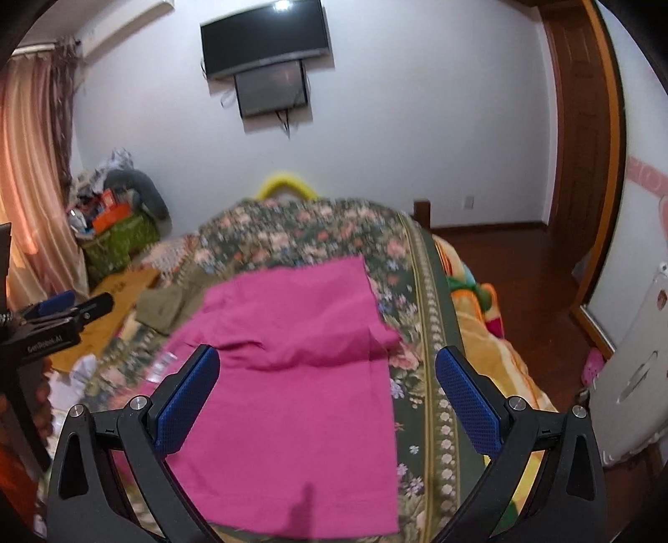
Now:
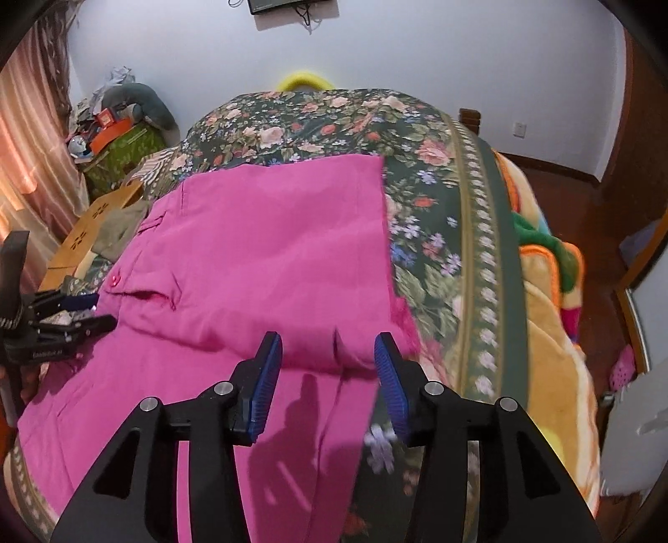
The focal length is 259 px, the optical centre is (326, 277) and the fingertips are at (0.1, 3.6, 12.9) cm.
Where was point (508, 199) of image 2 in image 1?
[443, 269]
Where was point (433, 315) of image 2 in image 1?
[406, 333]
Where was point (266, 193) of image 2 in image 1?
[299, 285]
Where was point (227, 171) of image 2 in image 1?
[268, 272]
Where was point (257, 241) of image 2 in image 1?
[302, 313]
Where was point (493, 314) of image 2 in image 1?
[438, 327]
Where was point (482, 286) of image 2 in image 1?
[430, 315]
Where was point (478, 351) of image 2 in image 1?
[433, 344]
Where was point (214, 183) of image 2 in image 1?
[261, 281]
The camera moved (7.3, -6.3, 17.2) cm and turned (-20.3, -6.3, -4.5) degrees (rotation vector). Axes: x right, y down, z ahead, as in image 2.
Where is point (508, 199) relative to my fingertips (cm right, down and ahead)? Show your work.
Match in image 1: (443, 269)
Lens distortion: too large to triangulate
Estimated depth ≈ 22.9 cm
Right of the camera ≈ 20.5 cm
Down from the camera ≈ -8.8 cm
From the fingertips = (right, down, depth) − fingertips = (20.5, -8.8, 22.9) − (0.1, 3.6, 12.9) = (20.4, -12.4, 10.0) cm
Would the fingertips close on that exact spot? no
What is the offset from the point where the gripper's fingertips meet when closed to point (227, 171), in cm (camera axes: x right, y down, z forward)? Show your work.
Match in image 1: (268, 272)
Lens distortion: too large to triangulate
Estimated depth ≈ 27.7 cm
Right of the camera ≈ -12.0 cm
Down from the camera ≈ -12.8 cm
From the fingertips = (right, down, depth) − fingertips = (-12.0, -12.8, 27.7) − (0.1, 3.6, 12.9) = (-12.1, -16.4, 14.8) cm
Would the fingertips close on that exact spot? no
